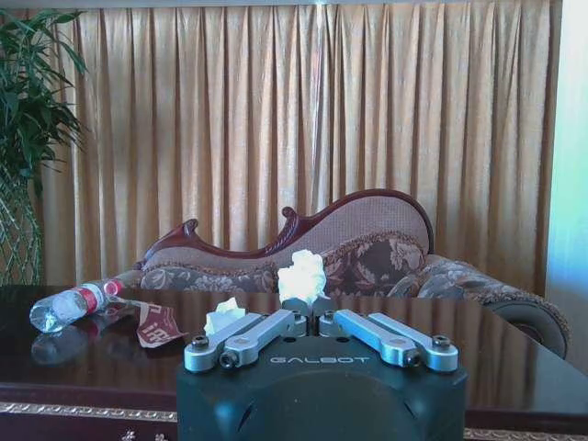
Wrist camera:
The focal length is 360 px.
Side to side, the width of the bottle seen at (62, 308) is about 6 cm.
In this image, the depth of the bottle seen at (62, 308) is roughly 63 cm.
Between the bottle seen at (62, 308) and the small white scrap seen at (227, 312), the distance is 30 cm.
